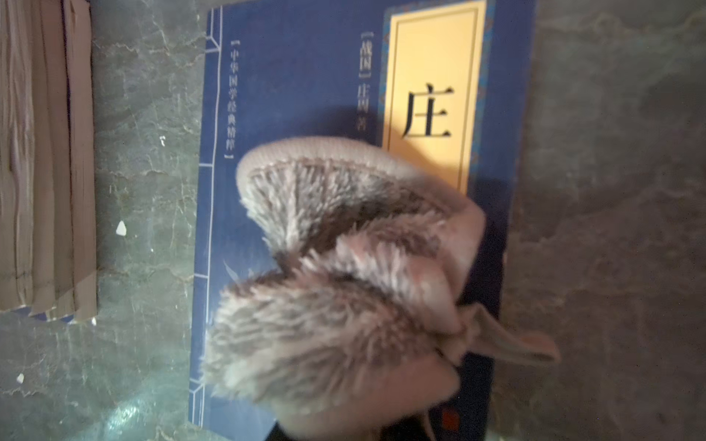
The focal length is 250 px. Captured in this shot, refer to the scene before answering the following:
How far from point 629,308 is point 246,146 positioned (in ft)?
0.510

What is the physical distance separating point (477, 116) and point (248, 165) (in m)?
0.077

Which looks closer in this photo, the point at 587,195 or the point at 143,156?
the point at 587,195

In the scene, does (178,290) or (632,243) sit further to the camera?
(178,290)

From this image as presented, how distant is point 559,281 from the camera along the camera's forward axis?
90mm

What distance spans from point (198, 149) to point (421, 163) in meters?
0.120

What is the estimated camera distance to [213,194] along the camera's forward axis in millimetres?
120

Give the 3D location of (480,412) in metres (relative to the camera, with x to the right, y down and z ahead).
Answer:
(0.045, 0.063, 0.090)

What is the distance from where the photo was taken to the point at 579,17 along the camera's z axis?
0.085 meters

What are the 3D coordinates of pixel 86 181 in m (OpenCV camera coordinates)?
(-0.165, -0.022, 0.150)

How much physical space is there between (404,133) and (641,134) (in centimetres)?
7.5

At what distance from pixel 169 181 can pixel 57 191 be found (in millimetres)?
59

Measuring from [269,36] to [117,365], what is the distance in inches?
8.16

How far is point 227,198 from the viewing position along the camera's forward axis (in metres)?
0.117

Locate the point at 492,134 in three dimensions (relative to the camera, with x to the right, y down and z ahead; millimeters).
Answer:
(47, -27, 85)

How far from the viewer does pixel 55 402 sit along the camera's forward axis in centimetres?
18.0

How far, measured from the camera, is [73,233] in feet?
0.472

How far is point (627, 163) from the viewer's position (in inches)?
3.27

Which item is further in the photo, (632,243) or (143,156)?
(143,156)

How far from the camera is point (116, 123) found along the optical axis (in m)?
0.153

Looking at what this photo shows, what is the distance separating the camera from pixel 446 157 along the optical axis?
0.089m
